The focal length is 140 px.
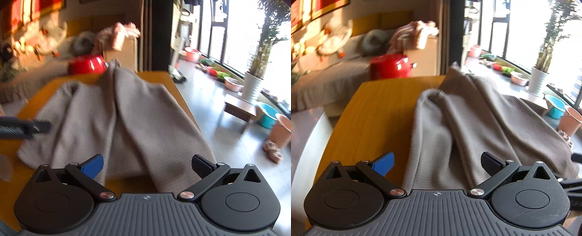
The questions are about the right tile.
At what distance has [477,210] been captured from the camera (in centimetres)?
4.7

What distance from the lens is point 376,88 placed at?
1.405 feet

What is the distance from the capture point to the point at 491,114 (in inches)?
10.54

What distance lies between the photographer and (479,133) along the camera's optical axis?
0.811 feet

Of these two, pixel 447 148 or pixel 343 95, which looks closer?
pixel 447 148

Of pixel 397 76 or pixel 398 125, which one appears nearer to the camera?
pixel 398 125

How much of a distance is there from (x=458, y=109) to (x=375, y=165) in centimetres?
21.8

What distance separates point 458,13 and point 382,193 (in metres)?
1.538

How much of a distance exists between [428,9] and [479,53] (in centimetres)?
233.1

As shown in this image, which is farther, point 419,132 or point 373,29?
point 373,29

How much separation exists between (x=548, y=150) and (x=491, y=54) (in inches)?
130.58

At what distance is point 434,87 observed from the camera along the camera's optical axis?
0.438 m

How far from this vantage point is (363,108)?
0.337m

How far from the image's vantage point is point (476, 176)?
6.84 inches

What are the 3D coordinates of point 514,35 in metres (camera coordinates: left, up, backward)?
(-1.614, 1.766, -2.074)

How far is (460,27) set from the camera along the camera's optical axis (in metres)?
1.190

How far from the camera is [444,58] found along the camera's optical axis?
3.656 ft

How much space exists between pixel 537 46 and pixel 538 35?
0.224m

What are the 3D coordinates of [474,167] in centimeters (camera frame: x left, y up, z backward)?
(-5.3, -6.9, -18.3)

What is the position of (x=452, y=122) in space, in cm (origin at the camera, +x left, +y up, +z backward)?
(-2.7, -0.5, -23.5)

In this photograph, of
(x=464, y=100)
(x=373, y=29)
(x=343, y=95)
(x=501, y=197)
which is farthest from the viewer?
(x=373, y=29)

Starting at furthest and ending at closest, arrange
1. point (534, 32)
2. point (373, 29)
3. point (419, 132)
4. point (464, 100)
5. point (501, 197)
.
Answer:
point (534, 32) → point (373, 29) → point (464, 100) → point (419, 132) → point (501, 197)

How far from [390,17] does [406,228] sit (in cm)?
179.7
